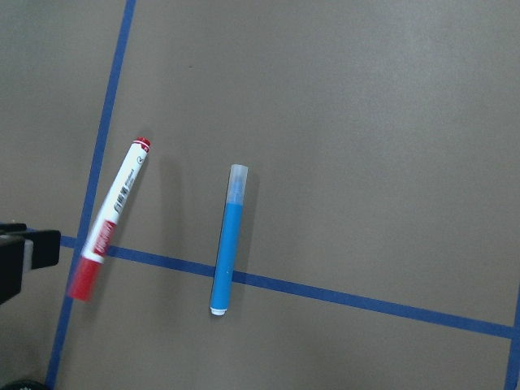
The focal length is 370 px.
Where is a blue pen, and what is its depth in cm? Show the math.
Position in the image: (230, 231)
Endpoints: (217, 314), (240, 165)
Apparent span = √((240 − 217)² + (314 − 165)²) = 151 px
Physical span ≈ 13.3 cm
Distance = focal length × physical span ÷ apparent span = 370 × 13.3 ÷ 151 = 32.6 cm
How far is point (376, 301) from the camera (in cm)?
32.4
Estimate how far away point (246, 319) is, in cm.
33.5
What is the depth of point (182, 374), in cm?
33.6
